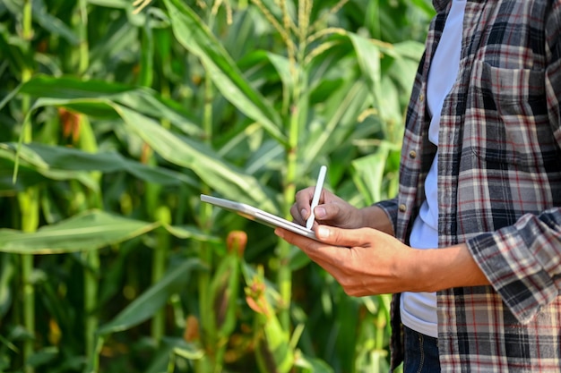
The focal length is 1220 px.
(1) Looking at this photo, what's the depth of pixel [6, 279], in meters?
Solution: 3.112 meters
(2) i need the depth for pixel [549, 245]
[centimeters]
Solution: 154.8 centimeters
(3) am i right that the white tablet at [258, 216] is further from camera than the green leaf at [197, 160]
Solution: No
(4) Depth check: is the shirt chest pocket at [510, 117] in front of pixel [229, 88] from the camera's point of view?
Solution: Yes
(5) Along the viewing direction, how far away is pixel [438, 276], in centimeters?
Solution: 159.4 centimeters
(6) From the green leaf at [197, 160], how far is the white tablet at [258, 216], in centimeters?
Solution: 115.0 centimeters
